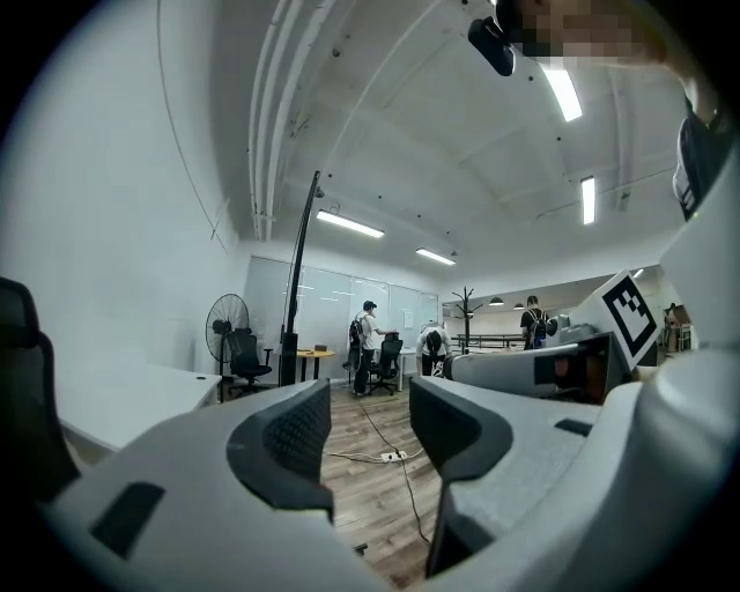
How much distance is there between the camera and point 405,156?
8.015ft

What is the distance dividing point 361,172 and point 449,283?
4.193 meters

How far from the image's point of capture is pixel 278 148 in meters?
1.314

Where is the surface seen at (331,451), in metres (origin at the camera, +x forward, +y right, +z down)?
(1.294, -0.379, 1.480)

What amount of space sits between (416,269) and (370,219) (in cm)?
226.6

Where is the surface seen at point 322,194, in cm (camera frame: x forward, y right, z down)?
(218.0, -68.6, -138.6)

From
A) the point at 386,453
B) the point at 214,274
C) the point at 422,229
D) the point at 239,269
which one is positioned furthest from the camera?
the point at 422,229

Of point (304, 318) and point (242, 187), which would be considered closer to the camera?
point (242, 187)

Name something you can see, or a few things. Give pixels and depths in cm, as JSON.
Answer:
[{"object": "whiteboard", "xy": [324, 303], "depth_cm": 371.1}]

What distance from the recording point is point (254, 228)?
9.074 feet

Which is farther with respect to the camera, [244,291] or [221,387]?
[244,291]

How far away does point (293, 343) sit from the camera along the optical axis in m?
0.436

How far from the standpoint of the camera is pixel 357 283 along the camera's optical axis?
420.8 cm

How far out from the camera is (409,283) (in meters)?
5.072

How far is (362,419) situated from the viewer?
2046 mm

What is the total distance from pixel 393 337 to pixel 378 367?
2.122ft

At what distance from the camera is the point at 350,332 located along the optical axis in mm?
3195

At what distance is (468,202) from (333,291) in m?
3.619
